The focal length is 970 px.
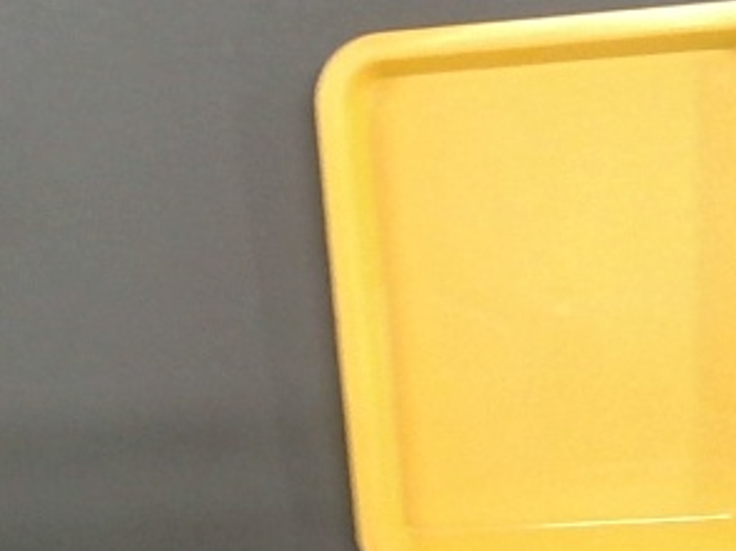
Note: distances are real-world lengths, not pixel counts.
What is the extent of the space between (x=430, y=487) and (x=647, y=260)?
0.632 ft

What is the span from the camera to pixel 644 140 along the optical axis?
0.563 m

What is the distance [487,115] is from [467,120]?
0.038 feet

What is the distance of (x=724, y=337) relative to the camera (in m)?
0.579

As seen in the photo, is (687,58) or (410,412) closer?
(687,58)

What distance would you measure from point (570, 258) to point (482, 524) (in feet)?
0.587

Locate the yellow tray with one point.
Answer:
[570, 297]

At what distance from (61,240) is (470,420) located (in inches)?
10.89

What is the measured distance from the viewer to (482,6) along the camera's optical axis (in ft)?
1.825

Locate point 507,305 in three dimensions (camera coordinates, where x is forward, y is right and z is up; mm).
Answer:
(583, 84, -19)

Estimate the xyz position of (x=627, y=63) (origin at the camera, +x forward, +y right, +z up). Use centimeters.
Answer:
(55.6, 14.5, 11.8)

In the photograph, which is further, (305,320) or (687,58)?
(305,320)

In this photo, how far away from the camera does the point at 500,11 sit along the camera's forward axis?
556 millimetres

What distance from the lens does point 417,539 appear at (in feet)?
1.988

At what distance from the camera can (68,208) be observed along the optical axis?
23.36 inches

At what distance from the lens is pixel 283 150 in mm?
577

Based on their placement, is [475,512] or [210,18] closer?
[210,18]

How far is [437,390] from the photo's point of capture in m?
0.595
